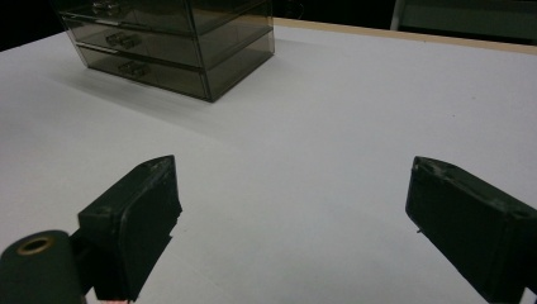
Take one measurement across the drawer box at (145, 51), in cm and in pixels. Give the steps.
Actual span ≈ 26.2 cm
Edges: (77, 51), (274, 51)
Span in pixels = 274 - 77 = 197 px
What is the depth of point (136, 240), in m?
0.065
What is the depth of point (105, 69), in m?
0.359
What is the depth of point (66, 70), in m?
0.385
